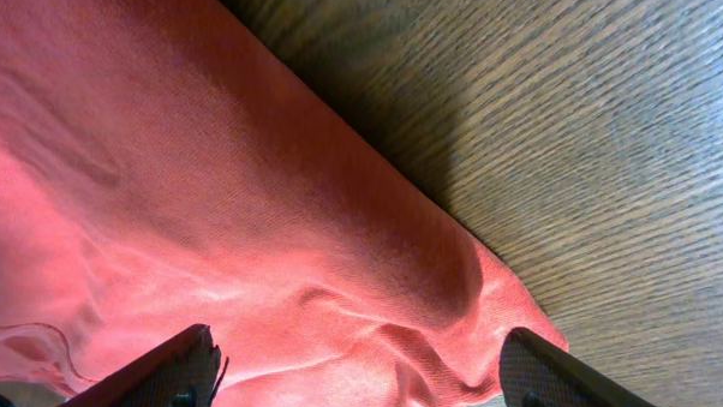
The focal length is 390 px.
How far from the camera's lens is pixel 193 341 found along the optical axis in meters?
0.083

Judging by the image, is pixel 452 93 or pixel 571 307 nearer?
pixel 452 93

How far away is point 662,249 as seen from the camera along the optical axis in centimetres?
9.9

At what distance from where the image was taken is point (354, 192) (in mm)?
105

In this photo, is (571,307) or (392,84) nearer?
(392,84)

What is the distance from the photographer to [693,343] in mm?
112

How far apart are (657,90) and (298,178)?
84 millimetres

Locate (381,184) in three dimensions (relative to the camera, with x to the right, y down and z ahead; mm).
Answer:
(5, -5, 107)

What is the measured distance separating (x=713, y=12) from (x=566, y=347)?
99mm

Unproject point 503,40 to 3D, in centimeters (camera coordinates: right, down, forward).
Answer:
(3.1, -3.6, 8.5)

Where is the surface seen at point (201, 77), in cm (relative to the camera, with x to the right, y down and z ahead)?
(-4.1, -3.2, 9.8)

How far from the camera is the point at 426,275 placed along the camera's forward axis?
0.109 m

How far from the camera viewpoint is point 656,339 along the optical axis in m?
0.115

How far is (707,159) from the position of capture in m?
0.085

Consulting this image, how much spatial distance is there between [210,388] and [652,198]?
11.5 cm

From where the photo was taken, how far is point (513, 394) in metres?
0.089

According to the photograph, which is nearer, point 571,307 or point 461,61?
point 461,61

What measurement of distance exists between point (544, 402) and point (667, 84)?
6.9 cm

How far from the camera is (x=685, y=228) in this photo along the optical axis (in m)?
0.095

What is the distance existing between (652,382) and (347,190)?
117 millimetres

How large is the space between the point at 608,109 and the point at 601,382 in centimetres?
5.7
